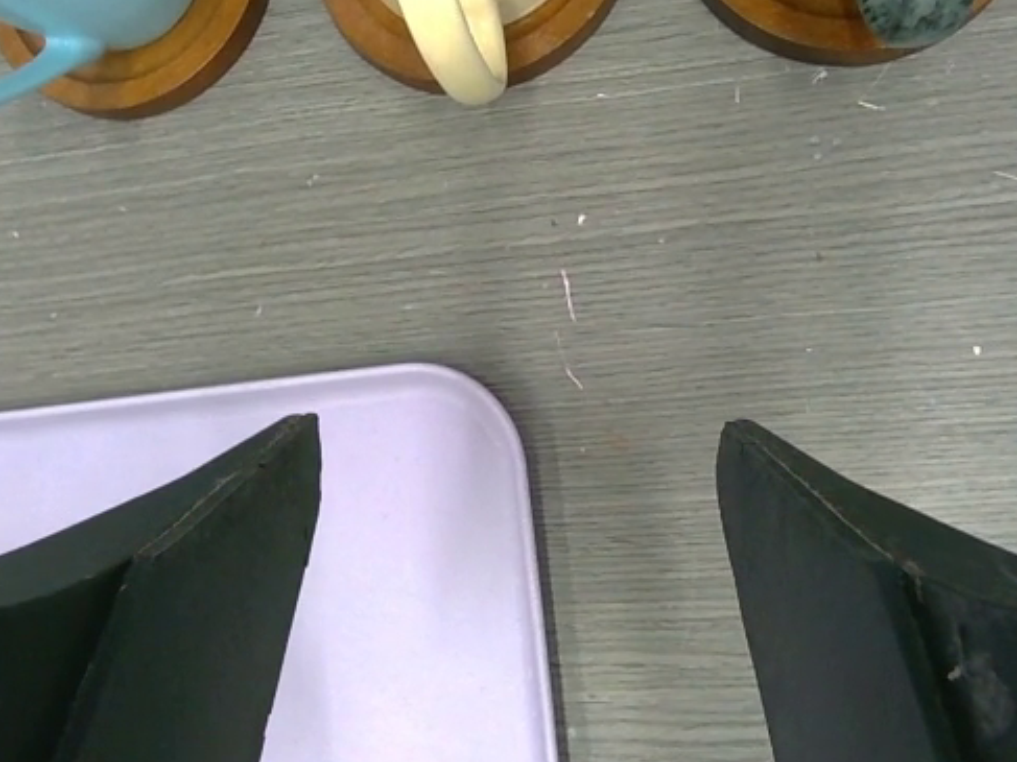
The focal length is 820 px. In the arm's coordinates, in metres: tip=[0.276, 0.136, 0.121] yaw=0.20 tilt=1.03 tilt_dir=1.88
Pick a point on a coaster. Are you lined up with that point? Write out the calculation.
Coaster: at (147, 80)
Where the gripper would land if it went straight down: (585, 448)
Offset right in the image ≈ -0.149 m
Offset up in the image ≈ 0.127 m
Image right, in the arm's axes = (cos(yaw), sin(yaw)) = (cos(0.20), sin(0.20)) = (0.980, 0.199)
Image up, in the arm's axes = (-sin(yaw), cos(yaw)) = (-0.199, 0.980)
Move = offset right × image right + offset up × image up = -0.149 × (0.980, 0.199) + 0.127 × (-0.199, 0.980) = (-0.171, 0.095) m
Target = tip + move = (0.276, 0.136) + (-0.171, 0.095) = (0.105, 0.231) m
Distance to move = √((-0.171)² + 0.095²) = 0.196 m
Lined up (within 0.02 m)? 0.196 ≥ 0.02, so no
